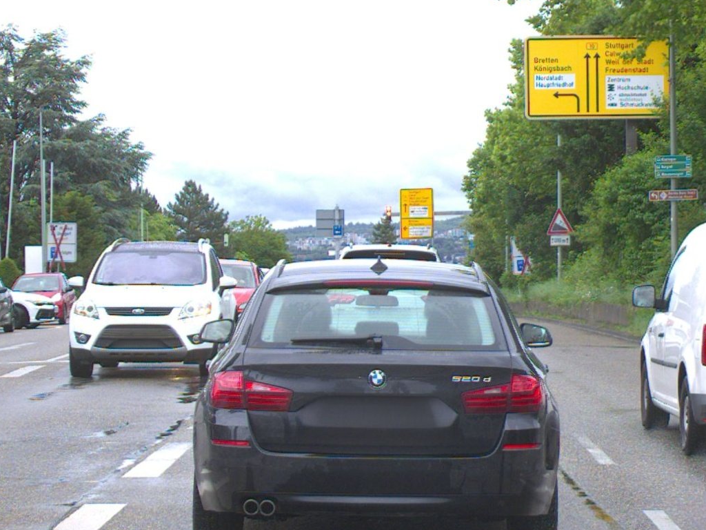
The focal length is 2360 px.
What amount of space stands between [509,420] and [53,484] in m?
5.57

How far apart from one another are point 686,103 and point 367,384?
47.6 meters

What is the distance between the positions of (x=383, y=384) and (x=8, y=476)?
6051 millimetres

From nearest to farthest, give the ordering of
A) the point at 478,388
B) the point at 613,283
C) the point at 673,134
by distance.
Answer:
the point at 478,388
the point at 673,134
the point at 613,283

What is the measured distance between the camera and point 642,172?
2119 inches

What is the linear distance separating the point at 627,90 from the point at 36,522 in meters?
45.2

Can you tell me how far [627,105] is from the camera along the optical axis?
188 feet

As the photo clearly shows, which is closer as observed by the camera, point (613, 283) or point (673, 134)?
point (673, 134)

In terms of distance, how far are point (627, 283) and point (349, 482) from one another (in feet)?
170

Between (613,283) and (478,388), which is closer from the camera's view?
(478,388)

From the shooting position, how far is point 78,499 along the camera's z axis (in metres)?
14.3

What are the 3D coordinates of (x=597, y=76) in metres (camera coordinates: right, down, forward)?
(5.96, -4.57, 57.45)

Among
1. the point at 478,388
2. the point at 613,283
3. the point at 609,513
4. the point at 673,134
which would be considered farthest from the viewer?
the point at 613,283

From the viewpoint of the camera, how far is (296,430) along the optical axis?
35.4 ft

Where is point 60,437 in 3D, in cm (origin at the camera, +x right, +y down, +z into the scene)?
(-237, 139, 1923)

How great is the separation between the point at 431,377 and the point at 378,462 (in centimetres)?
46

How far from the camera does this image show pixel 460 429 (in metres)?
10.8

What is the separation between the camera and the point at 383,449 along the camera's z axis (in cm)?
1078

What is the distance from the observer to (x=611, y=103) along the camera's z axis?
57478mm

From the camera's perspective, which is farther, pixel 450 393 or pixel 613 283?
pixel 613 283

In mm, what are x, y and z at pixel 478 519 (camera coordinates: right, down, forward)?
(570, 1148, 10744)

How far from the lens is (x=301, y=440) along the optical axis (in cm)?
1082

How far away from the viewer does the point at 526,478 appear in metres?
10.8
